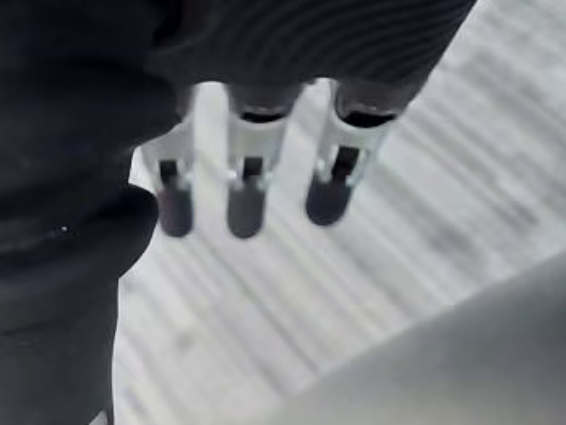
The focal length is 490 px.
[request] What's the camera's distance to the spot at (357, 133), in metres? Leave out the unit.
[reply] 0.119
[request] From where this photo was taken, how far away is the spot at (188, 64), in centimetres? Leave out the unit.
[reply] 6.8
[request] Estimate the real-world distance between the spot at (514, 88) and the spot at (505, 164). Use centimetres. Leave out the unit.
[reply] 9.7
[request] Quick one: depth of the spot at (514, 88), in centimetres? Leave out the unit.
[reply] 66.4
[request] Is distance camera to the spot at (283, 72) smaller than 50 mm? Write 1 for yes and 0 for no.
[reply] 0
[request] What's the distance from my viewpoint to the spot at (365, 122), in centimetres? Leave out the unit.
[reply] 10.9
